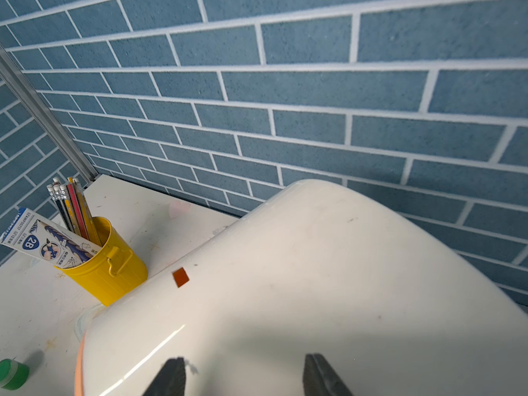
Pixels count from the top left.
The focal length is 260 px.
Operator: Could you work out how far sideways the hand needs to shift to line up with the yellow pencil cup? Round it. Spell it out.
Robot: Left by seven inches.
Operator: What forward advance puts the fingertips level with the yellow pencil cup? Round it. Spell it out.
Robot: Ten inches.
